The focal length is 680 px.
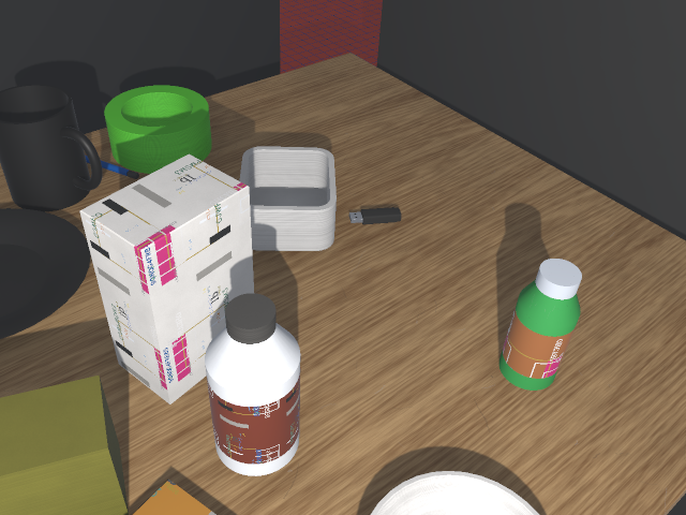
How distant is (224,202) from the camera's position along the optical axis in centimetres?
45.2

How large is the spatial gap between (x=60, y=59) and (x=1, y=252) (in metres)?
0.404

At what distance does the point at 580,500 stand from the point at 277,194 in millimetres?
412

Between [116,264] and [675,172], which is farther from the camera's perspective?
[675,172]

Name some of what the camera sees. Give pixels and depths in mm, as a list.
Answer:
- USB stick (376, 216): 681 mm
- bottle (254, 387): 408 mm
- box (170, 268): 438 mm

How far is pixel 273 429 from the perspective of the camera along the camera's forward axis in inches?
17.26

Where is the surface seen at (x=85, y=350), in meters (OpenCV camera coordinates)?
(-0.206, 0.074, 0.545)

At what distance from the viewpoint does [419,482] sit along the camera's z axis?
443 millimetres

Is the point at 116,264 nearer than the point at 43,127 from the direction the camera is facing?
Yes

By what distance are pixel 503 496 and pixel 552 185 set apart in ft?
1.368

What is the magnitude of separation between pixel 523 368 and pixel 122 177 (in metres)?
0.459

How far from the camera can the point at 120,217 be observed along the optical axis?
43.2cm

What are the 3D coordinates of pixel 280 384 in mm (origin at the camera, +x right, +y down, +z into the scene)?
(-38, 78, 413)

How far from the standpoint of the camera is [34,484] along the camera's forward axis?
390 millimetres

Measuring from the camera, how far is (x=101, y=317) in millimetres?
572

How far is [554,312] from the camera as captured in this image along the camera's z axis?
1.590 ft

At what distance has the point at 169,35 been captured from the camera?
1006 mm
